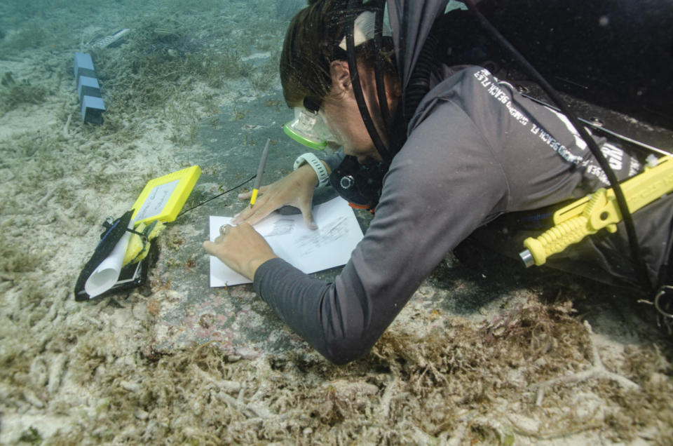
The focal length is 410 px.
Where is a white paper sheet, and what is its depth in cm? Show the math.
Pixel: (298, 240)
Edges: (210, 259), (359, 226)
Span in pixels = sqrt((359 - 210)**2 + (259 - 226)**2) = 153 px
Actual span ~ 27.5 cm
Depth = focal length * actual span / span in pixels = 410 * 27.5 / 153 = 73.7 cm
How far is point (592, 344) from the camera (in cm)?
56.9
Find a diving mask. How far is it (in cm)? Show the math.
Pixel: (309, 129)
Edges: (293, 119), (337, 142)
Span in pixels = sqrt((337 - 293)**2 + (142 - 119)**2) = 50 px
Actual span ~ 8.1 cm
Depth = focal length * actual span / span in pixels = 410 * 8.1 / 50 = 66.4 cm
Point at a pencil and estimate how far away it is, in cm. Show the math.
Pixel: (259, 173)
Edges: (251, 207), (268, 138)
Span in pixels = sqrt((268 - 251)**2 + (207 - 138)**2) = 71 px
Actual span ~ 13.5 cm
Depth = focal length * actual span / span in pixels = 410 * 13.5 / 71 = 78.0 cm
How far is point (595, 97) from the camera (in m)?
0.499
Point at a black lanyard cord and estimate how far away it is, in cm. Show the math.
Pixel: (218, 196)
Edges: (176, 217), (256, 175)
Span in pixels = sqrt((256 - 176)**2 + (217 - 175)**2) = 90 px
Actual span ~ 19.1 cm
Depth = focal length * actual span / span in pixels = 410 * 19.1 / 90 = 87.0 cm
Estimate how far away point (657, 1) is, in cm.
45.0
